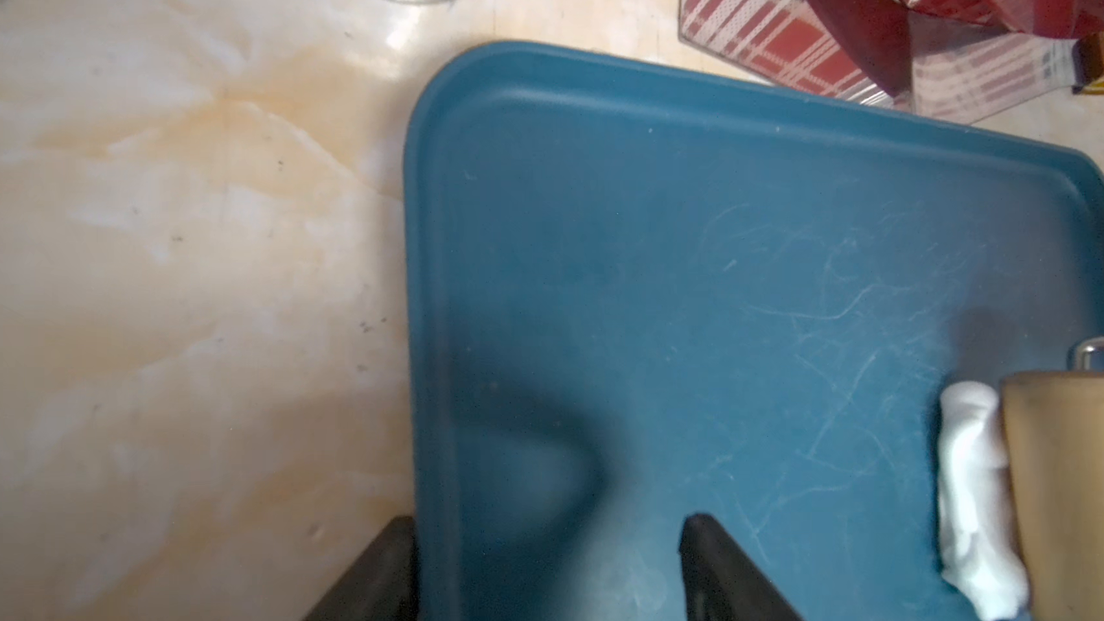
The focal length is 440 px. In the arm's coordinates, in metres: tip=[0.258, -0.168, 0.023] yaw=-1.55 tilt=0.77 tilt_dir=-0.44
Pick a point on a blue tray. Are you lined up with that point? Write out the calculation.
Blue tray: at (713, 268)
Where the gripper would land if it went straight down: (530, 527)
Gap right in the picture ≈ 0.059 m
Gap up in the picture ≈ 0.066 m
Picture right, in the arm's axes = (cos(yaw), sin(yaw)) = (cos(-1.55), sin(-1.55)) = (0.021, -1.000)
Picture up, in the arm's axes = (-sin(yaw), cos(yaw)) = (1.000, 0.021)
Move = gap right × picture right + gap up × picture up = 0.059 × (0.021, -1.000) + 0.066 × (1.000, 0.021) = (0.067, -0.058) m
Goal = tip + move = (0.258, -0.168) + (0.067, -0.058) = (0.325, -0.226) m
Distance to move = √(0.067² + (-0.058)²) = 0.089 m
Lined up (within 0.02 m)? 0.089 ≥ 0.02, so no
